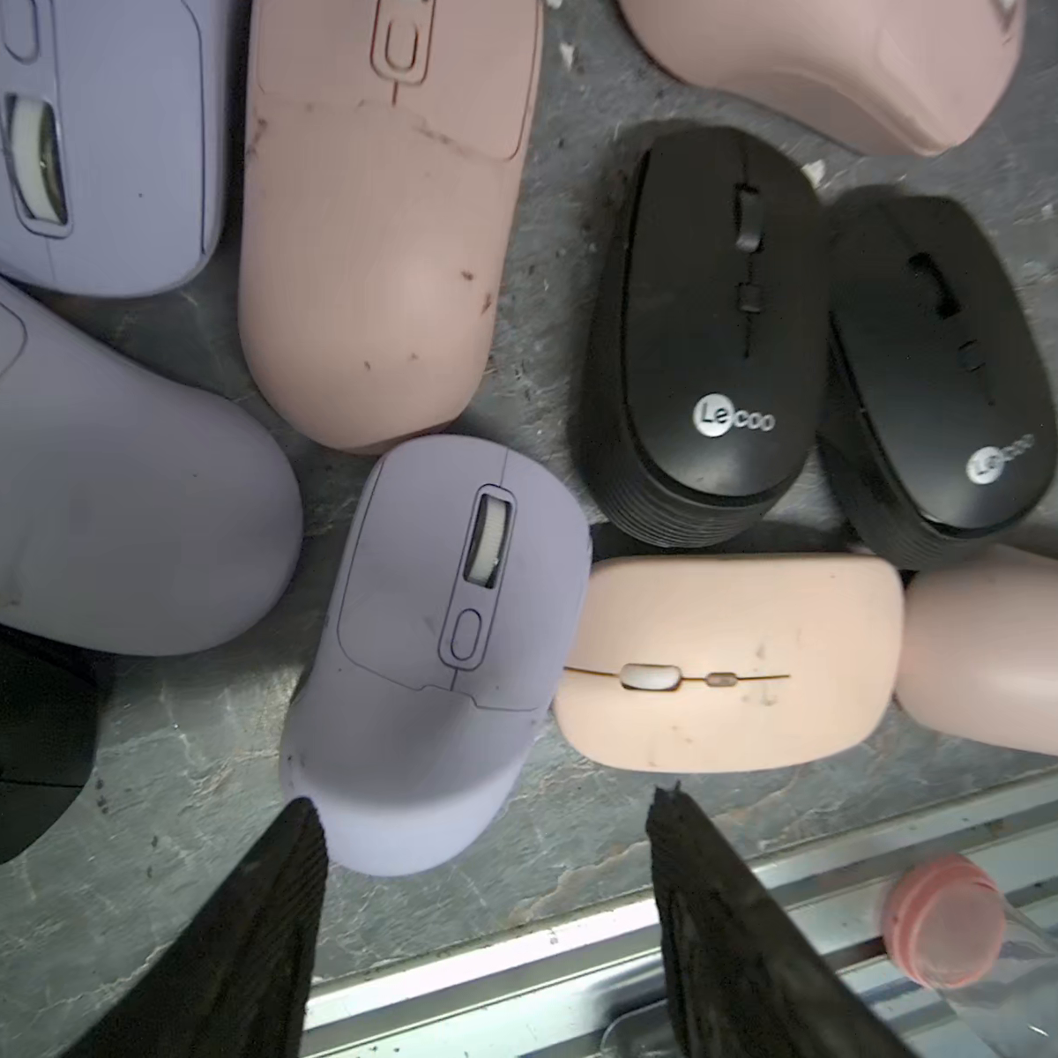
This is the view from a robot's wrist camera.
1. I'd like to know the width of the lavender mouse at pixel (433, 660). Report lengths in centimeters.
approx. 5 cm
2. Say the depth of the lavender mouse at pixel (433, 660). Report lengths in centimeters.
approx. 13 cm
